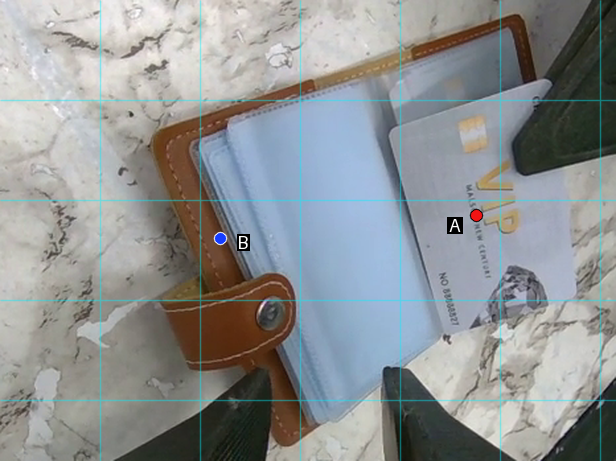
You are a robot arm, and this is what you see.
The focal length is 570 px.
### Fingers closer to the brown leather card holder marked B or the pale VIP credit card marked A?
The brown leather card holder

